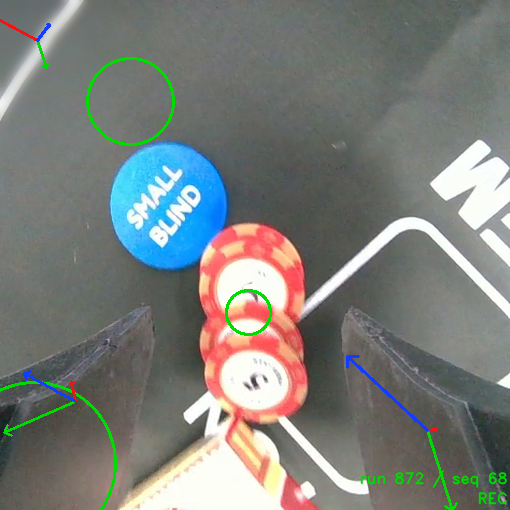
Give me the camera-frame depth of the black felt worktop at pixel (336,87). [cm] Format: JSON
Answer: {"result_cm": 15.2}
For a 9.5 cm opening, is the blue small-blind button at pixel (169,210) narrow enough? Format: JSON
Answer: {"result": true}
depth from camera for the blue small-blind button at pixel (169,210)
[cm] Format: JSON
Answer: {"result_cm": 16.6}
